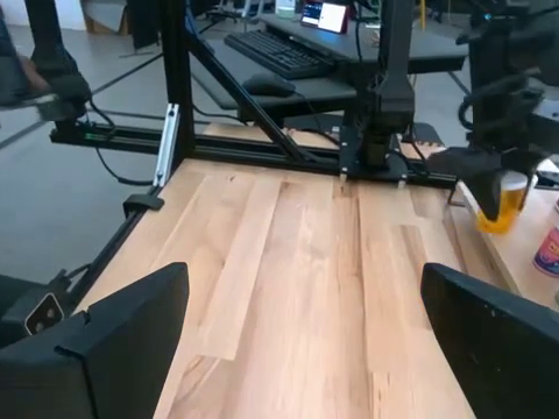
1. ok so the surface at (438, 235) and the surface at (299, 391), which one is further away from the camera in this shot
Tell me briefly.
The surface at (438, 235) is further.
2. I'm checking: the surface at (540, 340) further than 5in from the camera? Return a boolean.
False
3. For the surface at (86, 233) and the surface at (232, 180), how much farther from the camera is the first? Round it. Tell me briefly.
I'd say 43in.
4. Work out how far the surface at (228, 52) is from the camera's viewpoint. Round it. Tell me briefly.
I'd say 45in.
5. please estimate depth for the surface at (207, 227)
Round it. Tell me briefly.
Approximately 22in.
